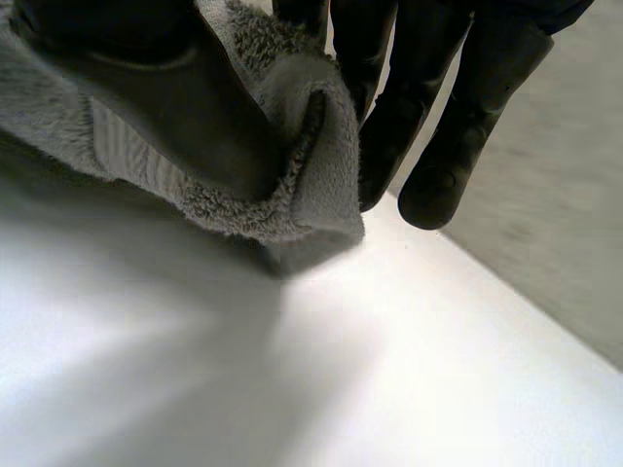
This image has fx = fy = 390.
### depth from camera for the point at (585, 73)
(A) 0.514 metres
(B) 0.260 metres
(A)

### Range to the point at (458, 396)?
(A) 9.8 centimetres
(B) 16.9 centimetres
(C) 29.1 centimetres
(C)

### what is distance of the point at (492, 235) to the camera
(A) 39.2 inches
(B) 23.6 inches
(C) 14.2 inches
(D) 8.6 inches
(B)

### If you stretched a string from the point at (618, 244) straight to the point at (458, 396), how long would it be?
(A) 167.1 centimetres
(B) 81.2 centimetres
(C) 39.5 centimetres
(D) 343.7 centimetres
(C)

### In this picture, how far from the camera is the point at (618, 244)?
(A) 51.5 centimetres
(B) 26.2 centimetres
(A)

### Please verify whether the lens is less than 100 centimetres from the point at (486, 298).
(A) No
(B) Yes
(B)

